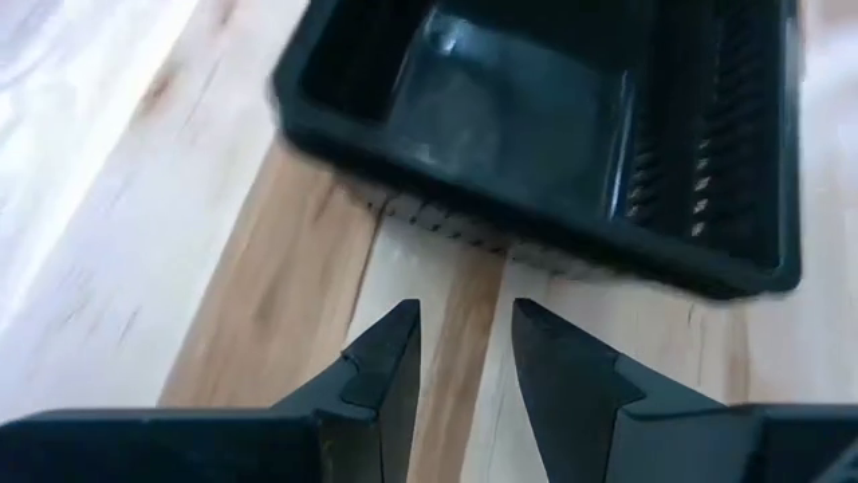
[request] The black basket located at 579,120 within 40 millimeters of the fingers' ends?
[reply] no
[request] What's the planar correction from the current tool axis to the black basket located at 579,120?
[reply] right by 47 millimeters and up by 44 millimeters
